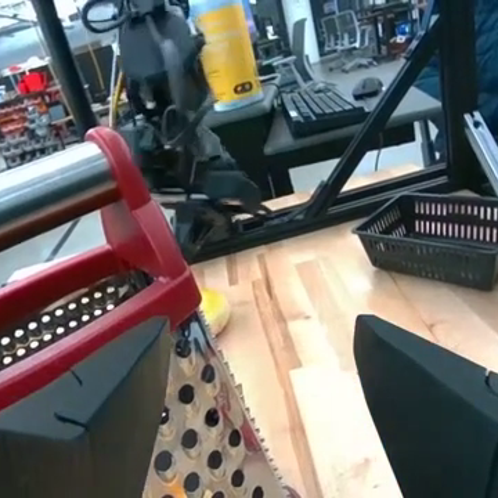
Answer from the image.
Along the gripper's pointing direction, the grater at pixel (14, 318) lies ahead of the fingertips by 84 millimetres.
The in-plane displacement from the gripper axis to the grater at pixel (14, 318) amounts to 106 millimetres to the left and 42 millimetres down.
